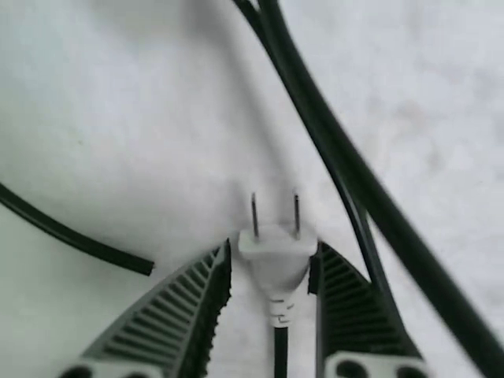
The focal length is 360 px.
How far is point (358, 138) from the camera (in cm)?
10.9
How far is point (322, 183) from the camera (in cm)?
12.1
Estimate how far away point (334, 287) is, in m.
0.101
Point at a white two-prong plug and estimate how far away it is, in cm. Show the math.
Position in the image: (277, 250)
Edges: (252, 268), (316, 240)
Span in pixels = √((316 − 252)² + (268 − 240)²) = 70 px
Real span ≈ 2.3 cm
Depth = focal length × real span ÷ span in pixels = 360 × 2.3 ÷ 70 = 11.8 cm
